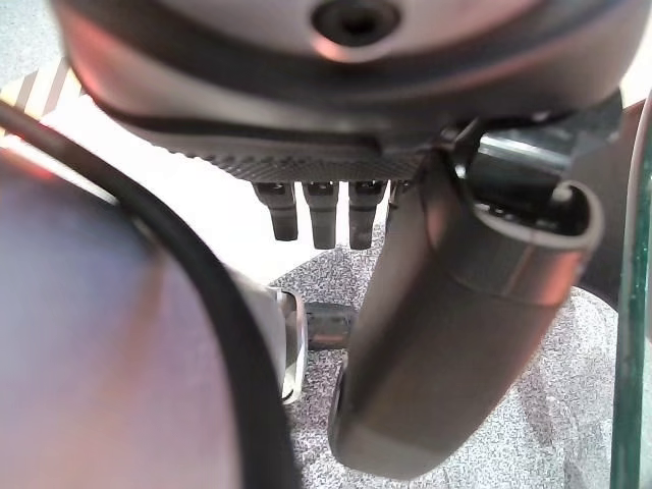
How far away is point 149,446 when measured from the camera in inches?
3.40

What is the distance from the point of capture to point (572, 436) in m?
0.553

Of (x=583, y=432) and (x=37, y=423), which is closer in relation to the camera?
(x=37, y=423)

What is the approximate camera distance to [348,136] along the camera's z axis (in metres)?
0.061

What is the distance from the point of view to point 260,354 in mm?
121

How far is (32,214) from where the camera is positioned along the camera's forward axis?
0.097 meters

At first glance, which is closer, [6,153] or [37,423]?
[37,423]

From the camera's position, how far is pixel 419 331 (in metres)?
0.073

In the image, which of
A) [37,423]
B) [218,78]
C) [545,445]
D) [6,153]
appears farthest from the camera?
[545,445]

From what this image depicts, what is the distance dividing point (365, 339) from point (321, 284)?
0.441 meters

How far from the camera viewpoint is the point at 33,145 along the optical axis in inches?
4.21

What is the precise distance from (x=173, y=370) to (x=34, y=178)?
80 millimetres

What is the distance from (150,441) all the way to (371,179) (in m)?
0.095

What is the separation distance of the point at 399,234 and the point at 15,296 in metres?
0.107

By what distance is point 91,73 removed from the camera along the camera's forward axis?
0.183 ft

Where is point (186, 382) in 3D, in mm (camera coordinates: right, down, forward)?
(-50, 40, 99)

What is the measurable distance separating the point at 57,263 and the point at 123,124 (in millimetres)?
58

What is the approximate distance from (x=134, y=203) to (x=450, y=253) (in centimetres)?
11.3

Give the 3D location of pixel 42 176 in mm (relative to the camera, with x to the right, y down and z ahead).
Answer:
(-103, -27, 105)

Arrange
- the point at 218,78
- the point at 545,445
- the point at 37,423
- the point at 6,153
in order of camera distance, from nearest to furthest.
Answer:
1. the point at 218,78
2. the point at 37,423
3. the point at 6,153
4. the point at 545,445

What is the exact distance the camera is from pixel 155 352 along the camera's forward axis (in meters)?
0.099

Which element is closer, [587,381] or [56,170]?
[56,170]

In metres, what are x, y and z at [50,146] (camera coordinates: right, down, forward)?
(-0.102, -0.039, 0.107)
